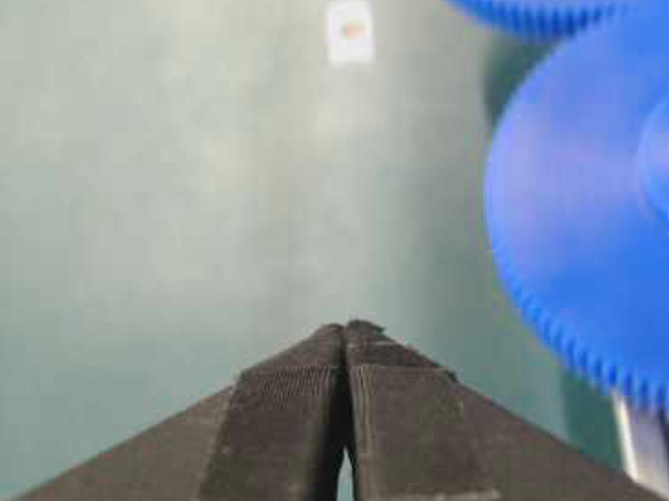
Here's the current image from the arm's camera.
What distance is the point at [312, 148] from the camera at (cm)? 45.3 cm
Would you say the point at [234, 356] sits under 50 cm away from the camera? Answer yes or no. Yes
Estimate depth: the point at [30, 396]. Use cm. 42.2 cm
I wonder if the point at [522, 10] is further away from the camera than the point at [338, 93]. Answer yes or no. No
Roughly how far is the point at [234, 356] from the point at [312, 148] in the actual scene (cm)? 9.1 cm
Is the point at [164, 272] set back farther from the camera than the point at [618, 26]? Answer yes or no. Yes
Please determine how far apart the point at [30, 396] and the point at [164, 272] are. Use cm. 6.5 cm
